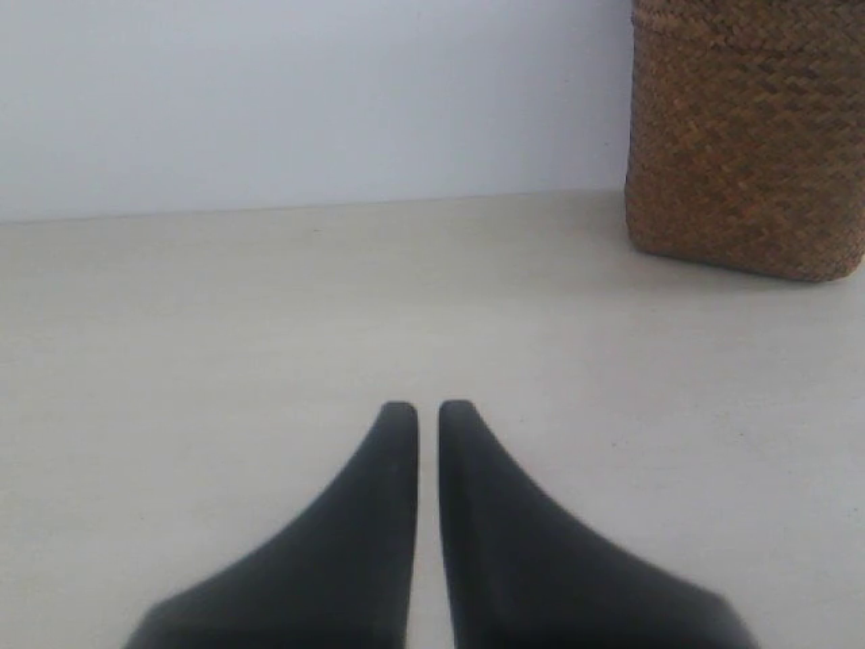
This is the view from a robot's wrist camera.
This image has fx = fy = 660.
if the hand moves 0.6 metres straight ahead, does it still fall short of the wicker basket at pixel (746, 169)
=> No
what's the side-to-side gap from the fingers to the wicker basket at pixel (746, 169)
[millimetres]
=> 220 right
